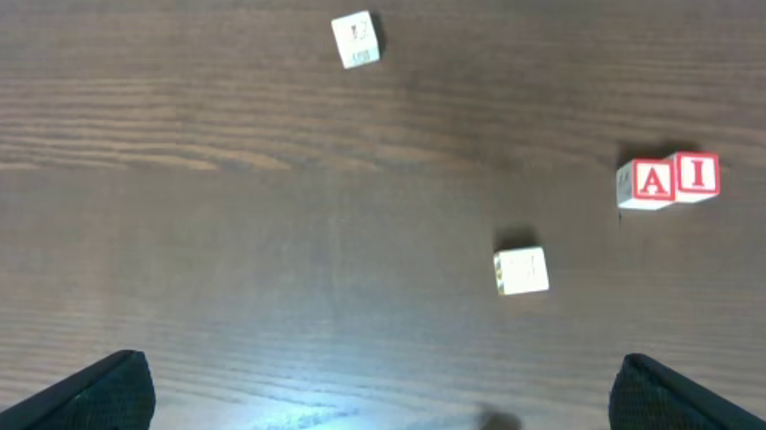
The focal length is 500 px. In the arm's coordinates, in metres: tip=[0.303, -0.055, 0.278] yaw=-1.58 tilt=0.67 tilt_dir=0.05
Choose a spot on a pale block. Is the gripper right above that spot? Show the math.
Pale block: at (521, 268)
Where the gripper would land: (392, 326)
Error right in the picture ≈ 0.090 m
Error up in the picture ≈ 0.040 m
Picture right, in the arm's axes = (cos(yaw), sin(yaw)) = (cos(-1.58), sin(-1.58)) = (-0.009, -1.000)
Picture up, in the arm's axes = (-sin(yaw), cos(yaw)) = (1.000, -0.009)
Move = error right · picture right + error up · picture up = 0.090 · (-0.009, -1.000) + 0.040 · (1.000, -0.009) = (0.039, -0.090) m
Target = tip + move = (0.303, -0.055) + (0.039, -0.090) = (0.342, -0.145) m
Length of the move = √(0.039² + (-0.090)²) = 0.098 m
Lined up (within 0.02 m)? 0.098 ≥ 0.02, so no
